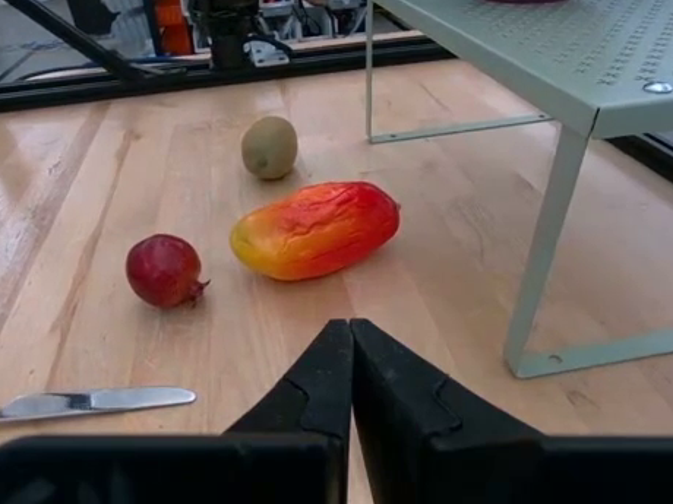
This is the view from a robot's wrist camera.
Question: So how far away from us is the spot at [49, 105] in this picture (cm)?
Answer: ~65.1 cm

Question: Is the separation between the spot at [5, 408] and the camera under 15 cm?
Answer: no

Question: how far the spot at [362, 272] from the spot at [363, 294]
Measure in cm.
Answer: ~2.3 cm

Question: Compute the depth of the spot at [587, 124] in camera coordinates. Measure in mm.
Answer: ~179 mm

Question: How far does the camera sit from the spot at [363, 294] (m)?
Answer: ~0.329 m

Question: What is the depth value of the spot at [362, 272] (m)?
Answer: ~0.347 m

